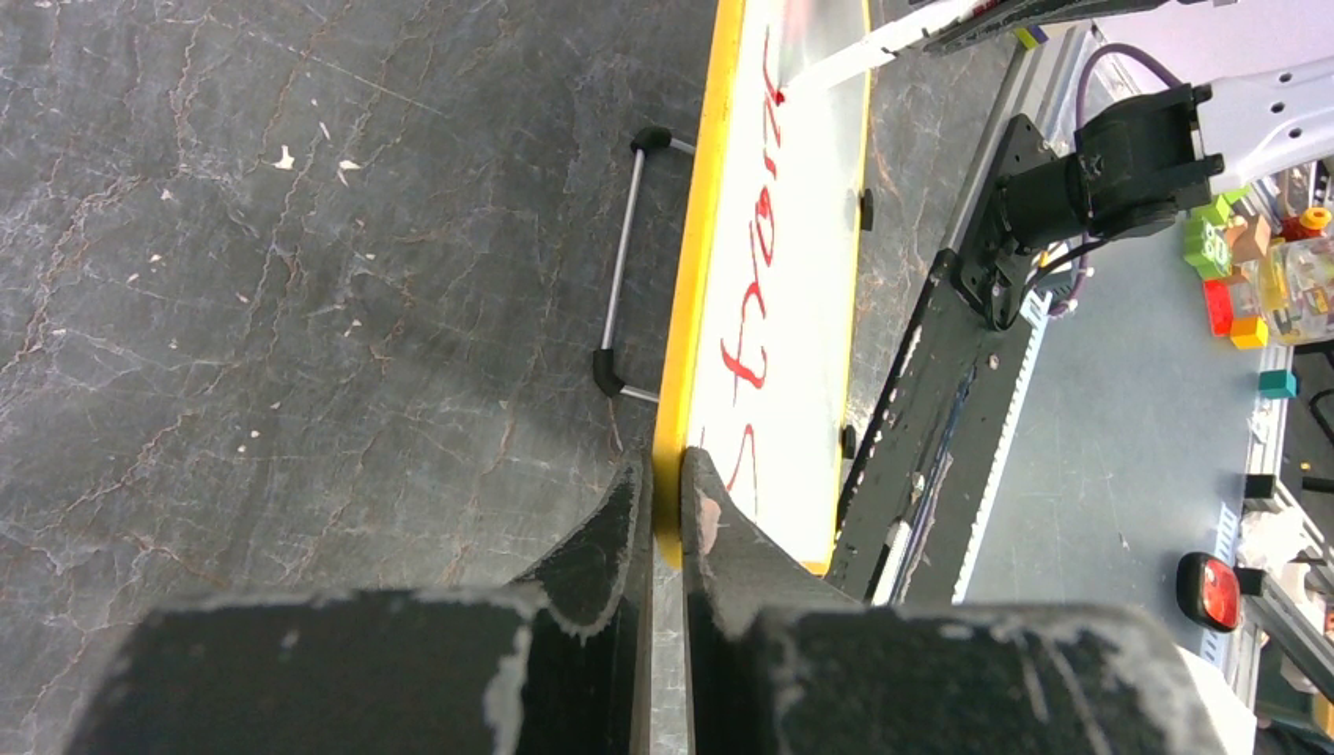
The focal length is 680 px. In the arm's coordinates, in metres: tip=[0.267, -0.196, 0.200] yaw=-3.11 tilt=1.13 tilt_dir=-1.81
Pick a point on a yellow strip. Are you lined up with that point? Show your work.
Yellow strip: pixel (714, 117)
Spot straight below the gripper: (471, 485)
Error right in the image ≈ 0.009 m
Error up in the image ≈ 0.081 m
Image right, in the arm's axes = (cos(yaw), sin(yaw)) = (cos(-3.11), sin(-3.11)) = (-1.000, -0.032)
Image up, in the arm's axes = (-sin(yaw), cos(yaw)) = (0.032, -1.000)
Move = error right * image right + error up * image up = 0.009 * (-1.000, -0.032) + 0.081 * (0.032, -1.000) = (-0.006, -0.081) m
Goal = tip + move = (0.267, -0.196) + (-0.006, -0.081) = (0.261, -0.277) m
Length of the move = sqrt((-0.006)^2 + (-0.081)^2) = 0.081 m
Lined up (within 0.02 m)? 0.081 >= 0.02, so no
